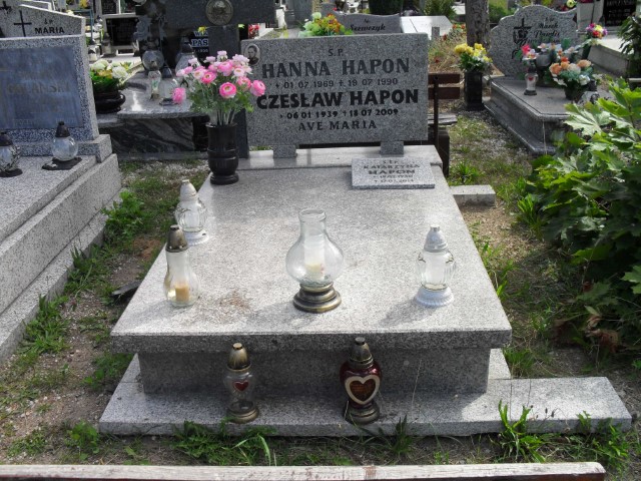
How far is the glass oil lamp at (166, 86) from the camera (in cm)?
505.4
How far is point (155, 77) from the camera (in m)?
5.191
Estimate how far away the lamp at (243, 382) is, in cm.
196.7
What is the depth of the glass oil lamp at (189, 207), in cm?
261.1
